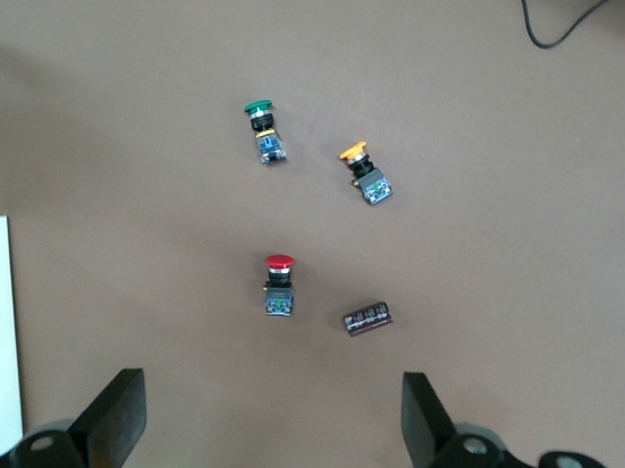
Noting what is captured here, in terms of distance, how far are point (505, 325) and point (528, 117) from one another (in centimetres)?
28.7

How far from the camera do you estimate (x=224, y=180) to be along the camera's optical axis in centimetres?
60.1

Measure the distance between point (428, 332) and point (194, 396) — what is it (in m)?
0.349

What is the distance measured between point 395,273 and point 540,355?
0.237 metres

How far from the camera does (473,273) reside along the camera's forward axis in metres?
0.609

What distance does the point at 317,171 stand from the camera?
1.957ft

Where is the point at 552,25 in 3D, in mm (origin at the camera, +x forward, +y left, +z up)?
(565, -314, 272)

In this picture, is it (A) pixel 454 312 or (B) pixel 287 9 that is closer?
(B) pixel 287 9

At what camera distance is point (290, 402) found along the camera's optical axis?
2.098 ft

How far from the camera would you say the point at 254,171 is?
59.8 cm

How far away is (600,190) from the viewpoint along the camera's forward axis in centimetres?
59.1

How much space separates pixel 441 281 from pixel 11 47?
672 mm

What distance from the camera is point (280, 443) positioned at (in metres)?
0.648

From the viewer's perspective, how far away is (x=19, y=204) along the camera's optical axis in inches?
24.04

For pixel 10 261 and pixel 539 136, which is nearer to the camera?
pixel 539 136

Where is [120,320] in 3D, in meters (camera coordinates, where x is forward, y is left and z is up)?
(0.629, 0.276, -0.124)

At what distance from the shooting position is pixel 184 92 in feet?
1.922

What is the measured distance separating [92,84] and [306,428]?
0.572 metres

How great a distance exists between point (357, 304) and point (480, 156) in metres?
0.261

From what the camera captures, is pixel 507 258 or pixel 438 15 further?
pixel 507 258

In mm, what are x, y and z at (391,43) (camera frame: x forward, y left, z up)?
(572, -105, 251)
